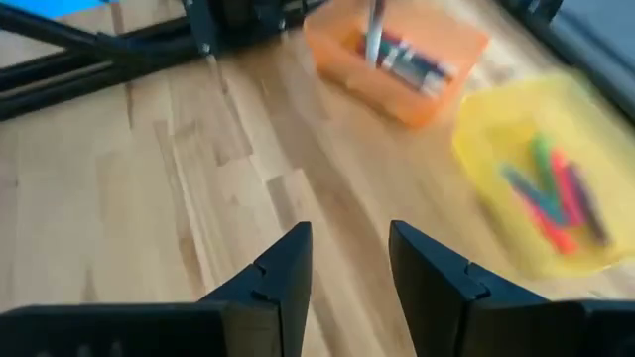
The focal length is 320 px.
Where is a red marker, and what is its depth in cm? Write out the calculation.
Location: (571, 207)
Endpoints: (552, 149), (577, 224)
Size in pixels = sqrt((577 - 552)^2 + (224 - 149)^2) = 79 px
Real size: about 8.6 cm
Distance from the camera = focal length * real size / size in pixels = 320 * 8.6 / 79 = 34.8 cm
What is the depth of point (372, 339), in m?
0.281
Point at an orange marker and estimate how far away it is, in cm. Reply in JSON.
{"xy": [561, 239], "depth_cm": 30.7}
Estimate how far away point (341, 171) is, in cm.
35.9
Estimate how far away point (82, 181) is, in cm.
36.4
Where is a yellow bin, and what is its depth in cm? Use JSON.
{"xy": [550, 104], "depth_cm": 35.1}
